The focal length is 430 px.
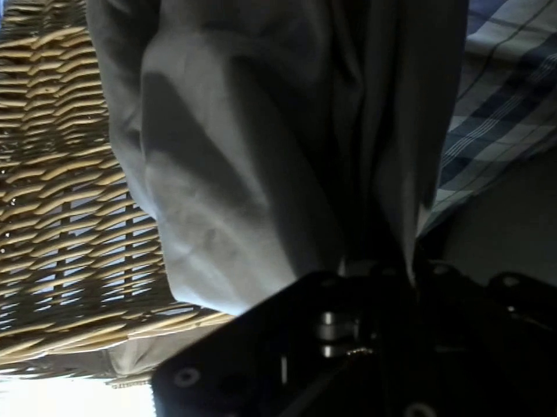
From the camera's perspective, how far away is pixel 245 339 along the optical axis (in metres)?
0.097

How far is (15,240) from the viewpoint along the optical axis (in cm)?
33.6

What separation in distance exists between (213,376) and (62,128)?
0.357m

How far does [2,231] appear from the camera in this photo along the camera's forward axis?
0.340m

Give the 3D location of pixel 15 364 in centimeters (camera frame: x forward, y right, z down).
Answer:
(30.2, -17.7, 10.6)

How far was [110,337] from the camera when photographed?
0.289 metres

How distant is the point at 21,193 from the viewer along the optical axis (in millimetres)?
355

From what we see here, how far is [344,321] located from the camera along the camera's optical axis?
121 millimetres

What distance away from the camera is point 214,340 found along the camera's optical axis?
0.098 m

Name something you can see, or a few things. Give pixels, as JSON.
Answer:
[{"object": "basket wall", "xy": [51, 190]}, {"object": "cloth", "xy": [237, 174]}]

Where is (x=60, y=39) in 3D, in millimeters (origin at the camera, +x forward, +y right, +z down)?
(423, -207, -162)

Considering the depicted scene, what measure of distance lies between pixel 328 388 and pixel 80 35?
1.447 feet

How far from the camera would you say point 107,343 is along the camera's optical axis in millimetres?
291
